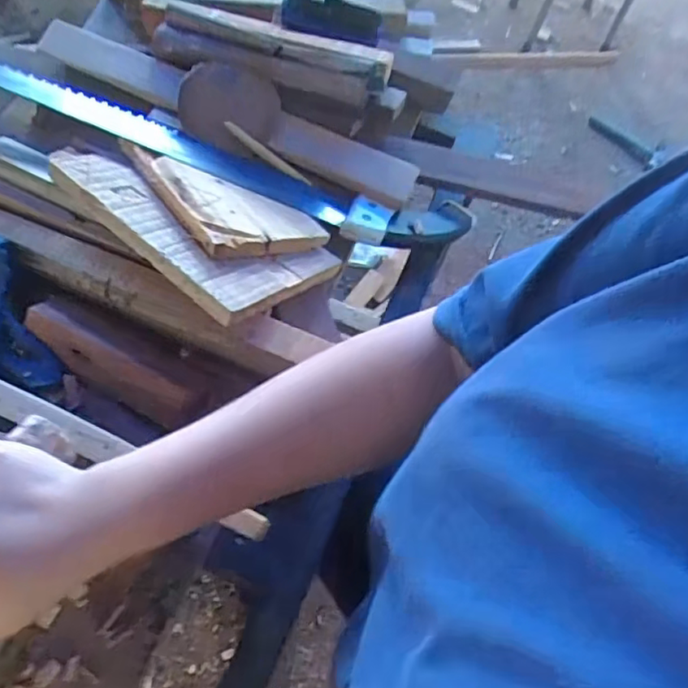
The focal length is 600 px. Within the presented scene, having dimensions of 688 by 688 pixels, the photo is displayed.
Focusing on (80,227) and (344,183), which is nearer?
(80,227)

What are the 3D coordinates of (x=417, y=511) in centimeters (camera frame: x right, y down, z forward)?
(3.0, 7.0, 26.0)

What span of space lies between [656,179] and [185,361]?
35.3 centimetres

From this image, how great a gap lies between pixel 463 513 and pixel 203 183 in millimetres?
403

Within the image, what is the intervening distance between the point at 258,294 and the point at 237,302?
0.97 inches

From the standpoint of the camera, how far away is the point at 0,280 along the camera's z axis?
19.11 inches

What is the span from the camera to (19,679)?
0.404 meters

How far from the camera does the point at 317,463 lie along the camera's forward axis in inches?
13.96

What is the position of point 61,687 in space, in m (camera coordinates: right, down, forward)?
(-0.193, 0.234, 0.406)

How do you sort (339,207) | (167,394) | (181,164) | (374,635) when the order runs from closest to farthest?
1. (374,635)
2. (167,394)
3. (181,164)
4. (339,207)

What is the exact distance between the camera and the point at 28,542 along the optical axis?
12.00 inches

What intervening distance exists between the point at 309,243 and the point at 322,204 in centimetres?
6.9

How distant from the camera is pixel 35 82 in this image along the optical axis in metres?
0.538

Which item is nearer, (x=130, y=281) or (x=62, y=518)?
(x=62, y=518)

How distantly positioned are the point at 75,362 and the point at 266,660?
271 mm

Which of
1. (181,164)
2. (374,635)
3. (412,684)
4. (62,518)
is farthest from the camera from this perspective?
(181,164)

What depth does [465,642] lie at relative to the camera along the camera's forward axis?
7.71 inches

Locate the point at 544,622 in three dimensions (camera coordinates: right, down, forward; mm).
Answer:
(56, 79, 178)

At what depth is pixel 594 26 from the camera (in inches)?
85.33

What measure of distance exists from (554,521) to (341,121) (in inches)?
19.91

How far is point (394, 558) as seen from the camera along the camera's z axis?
10.59 inches

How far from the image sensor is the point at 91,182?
1.604ft

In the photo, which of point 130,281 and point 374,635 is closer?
point 374,635
